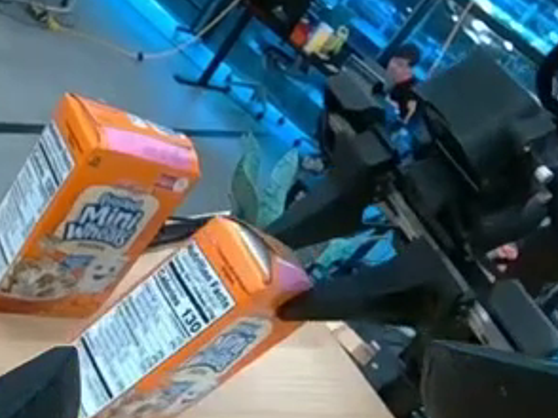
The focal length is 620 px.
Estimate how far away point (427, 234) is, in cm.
29.9
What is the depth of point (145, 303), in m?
0.285
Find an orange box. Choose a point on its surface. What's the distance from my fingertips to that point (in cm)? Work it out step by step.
Where the fingertips would meet: pixel (250, 374), depth ~ 11.0 cm
Orange box: pixel (109, 173), depth ~ 29.8 cm
Forward = object depth - fingertip depth = 29.8 - 11.0 = 18.8 cm
Right of the fingertips ~ -5.1 cm
Down from the fingertips ~ -6.4 cm
Total distance = sqrt(forward**2 + right**2 + down**2) = sqrt(18.8**2 + (-5.1)**2 + (-6.4)**2) = 20.5 cm
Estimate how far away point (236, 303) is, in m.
0.260
